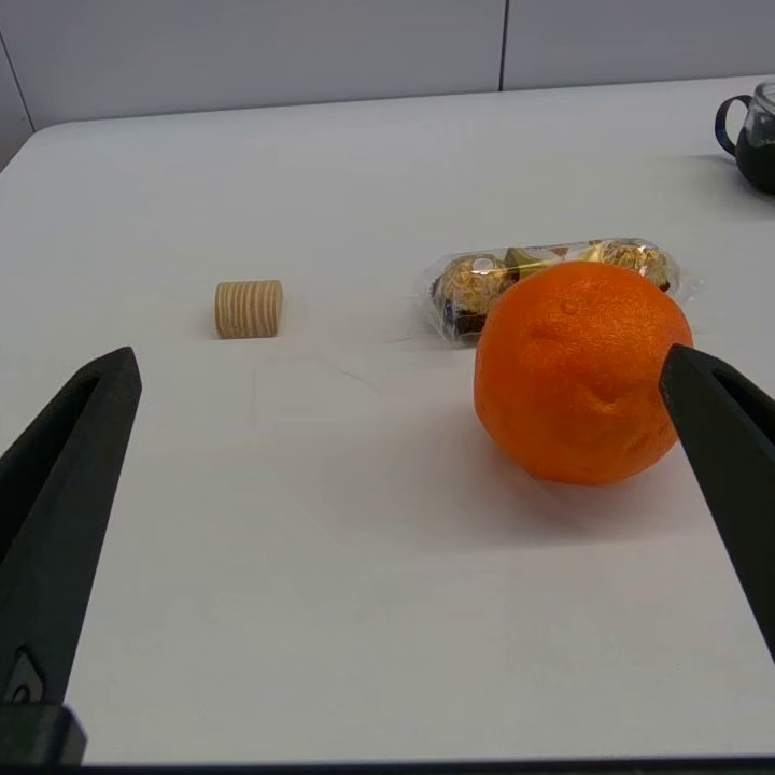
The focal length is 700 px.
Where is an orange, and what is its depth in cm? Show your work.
Location: (583, 329)
Edge pixels: (561, 482), (597, 263)
Size in pixels = √((597 - 561)² + (482 - 263)²) = 222 px
True size ≈ 7.5 cm
Depth = focal length × true size / size in pixels = 700 × 7.5 / 222 = 23.6 cm
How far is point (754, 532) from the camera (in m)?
0.095
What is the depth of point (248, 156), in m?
0.510
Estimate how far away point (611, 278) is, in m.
0.227
